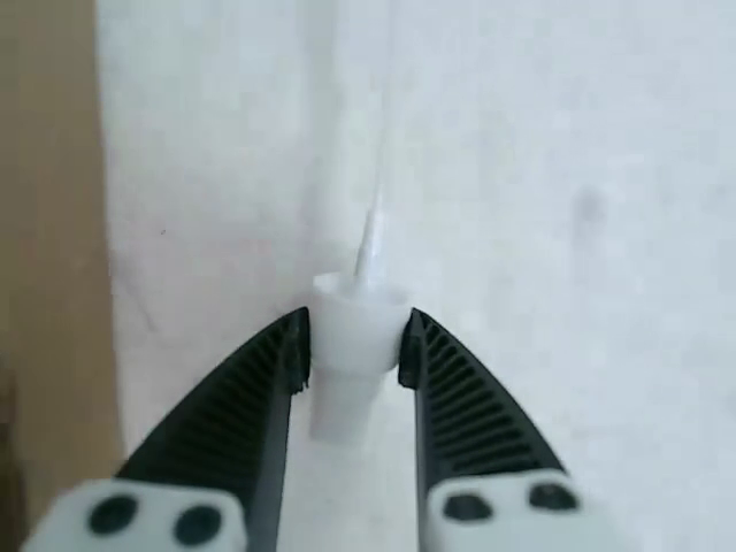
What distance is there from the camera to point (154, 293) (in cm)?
15.8

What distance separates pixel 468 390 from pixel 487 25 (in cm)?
10.6

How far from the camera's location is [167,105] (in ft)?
0.50

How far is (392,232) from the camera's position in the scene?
0.16 meters

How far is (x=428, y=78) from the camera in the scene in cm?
15.1

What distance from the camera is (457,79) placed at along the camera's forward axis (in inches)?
5.97

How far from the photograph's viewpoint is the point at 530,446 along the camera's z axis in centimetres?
9.2

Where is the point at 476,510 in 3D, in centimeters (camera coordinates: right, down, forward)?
(1.5, 3.5, 7.9)

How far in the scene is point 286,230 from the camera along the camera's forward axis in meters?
0.16

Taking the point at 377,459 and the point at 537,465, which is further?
the point at 377,459

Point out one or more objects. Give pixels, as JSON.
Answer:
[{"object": "box", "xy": [46, 230]}, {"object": "tube", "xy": [370, 230]}]

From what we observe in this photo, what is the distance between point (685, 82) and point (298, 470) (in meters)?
0.17

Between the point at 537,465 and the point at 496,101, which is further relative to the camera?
the point at 496,101

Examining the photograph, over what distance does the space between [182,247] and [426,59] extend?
0.09 metres

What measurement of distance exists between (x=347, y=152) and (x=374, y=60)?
0.03m

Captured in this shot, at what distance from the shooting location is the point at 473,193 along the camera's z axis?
6.16 inches

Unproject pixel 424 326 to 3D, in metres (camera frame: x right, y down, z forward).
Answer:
(0.012, 0.013, 0.133)
